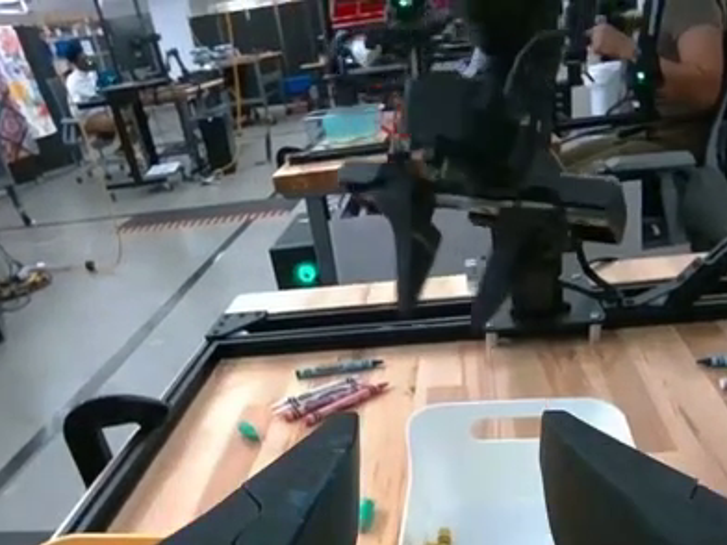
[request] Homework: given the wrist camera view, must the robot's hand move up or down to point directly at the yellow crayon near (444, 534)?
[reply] down
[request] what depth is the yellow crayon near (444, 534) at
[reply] 40.7 cm
